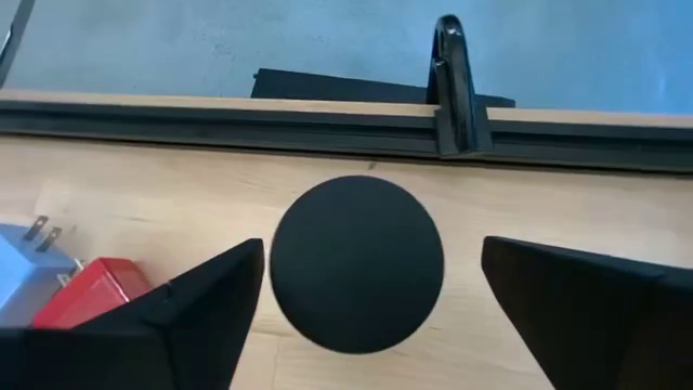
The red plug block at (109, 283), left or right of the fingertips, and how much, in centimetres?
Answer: left 13.0 cm
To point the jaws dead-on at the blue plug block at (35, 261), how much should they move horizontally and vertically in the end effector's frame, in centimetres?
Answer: left 17.8 cm, down 4.5 cm
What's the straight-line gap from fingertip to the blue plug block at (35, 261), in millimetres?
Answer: around 196 mm
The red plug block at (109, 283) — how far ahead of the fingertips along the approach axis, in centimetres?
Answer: around 5.5 cm
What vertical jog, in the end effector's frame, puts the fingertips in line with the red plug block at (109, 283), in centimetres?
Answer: down 4.9 cm
